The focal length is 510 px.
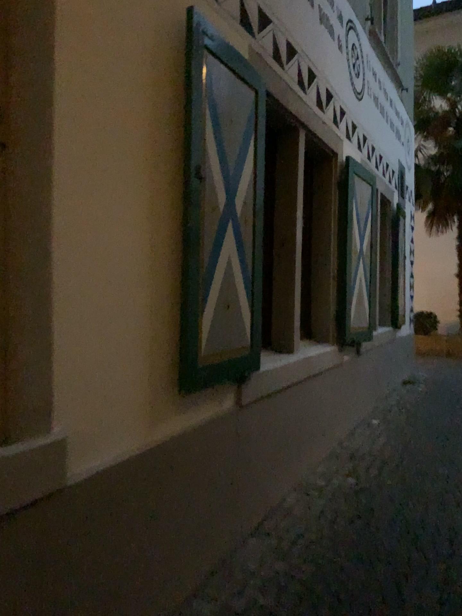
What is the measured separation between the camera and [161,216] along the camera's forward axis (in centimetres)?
201

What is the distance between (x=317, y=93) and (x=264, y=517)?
284 cm

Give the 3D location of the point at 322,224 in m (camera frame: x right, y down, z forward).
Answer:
(0.77, -0.64, 4.25)

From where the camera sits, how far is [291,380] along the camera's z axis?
3.23 metres

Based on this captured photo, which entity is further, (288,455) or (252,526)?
(288,455)

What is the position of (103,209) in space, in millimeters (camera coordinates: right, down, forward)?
(-424, -308, 1716)

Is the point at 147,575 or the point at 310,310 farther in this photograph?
the point at 310,310

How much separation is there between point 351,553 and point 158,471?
3.87 feet

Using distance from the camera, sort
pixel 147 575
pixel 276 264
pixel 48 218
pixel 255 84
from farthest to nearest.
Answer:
pixel 276 264, pixel 255 84, pixel 147 575, pixel 48 218

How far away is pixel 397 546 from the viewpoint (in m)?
2.61

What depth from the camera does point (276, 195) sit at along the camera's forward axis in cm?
349

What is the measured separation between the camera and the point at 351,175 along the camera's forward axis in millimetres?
4180

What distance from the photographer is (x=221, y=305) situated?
7.71 ft

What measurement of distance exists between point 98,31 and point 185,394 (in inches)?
55.1

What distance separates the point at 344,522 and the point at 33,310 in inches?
85.8

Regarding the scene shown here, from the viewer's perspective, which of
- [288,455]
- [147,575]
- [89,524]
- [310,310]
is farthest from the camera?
[310,310]

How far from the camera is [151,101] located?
1927mm

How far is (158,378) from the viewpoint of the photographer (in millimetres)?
2021

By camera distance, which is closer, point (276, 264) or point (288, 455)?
point (288, 455)

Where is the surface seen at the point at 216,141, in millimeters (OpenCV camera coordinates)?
(-59, -704, 2266)

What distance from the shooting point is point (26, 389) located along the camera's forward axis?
1447 millimetres

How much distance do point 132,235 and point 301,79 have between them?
2020mm

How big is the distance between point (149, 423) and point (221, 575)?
0.88m
